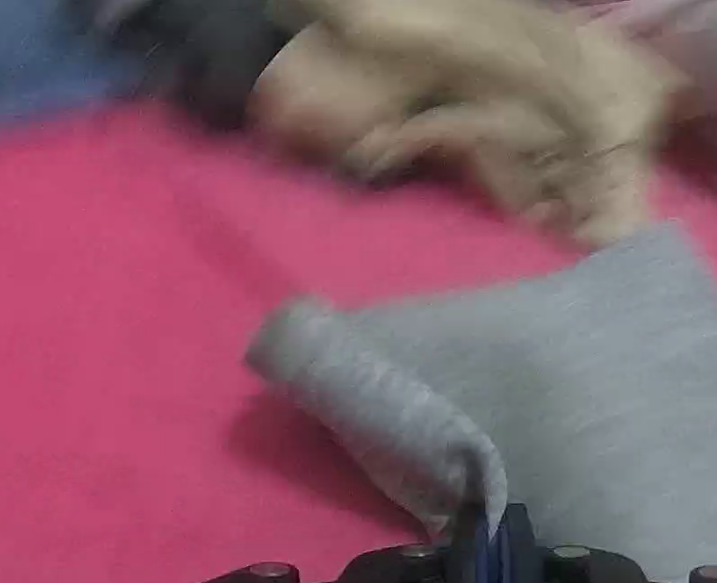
Give the depth of point [569, 140] relative to the camera. (Unit: millimeters)

318

Taking 600 millimetres as the threshold, is point [252, 78] beyond it from the camera?

No

Depth of point [167, 299] minus depth of point [72, 410] in millimeters?

55

What's the distance to point [21, 388] from the camera position in millimeters?

212

How much distance separates the camera from point [22, 154] in millimeters?

337

In this picture, how far from the camera is point [364, 162] in millimeters?

330

If you stretched a string from point [569, 140] straight to point [364, 162], how long would it be in millimeters?

100

Could you tell me how far apart point [22, 154] and point [252, 78] really are in millimeters?

133

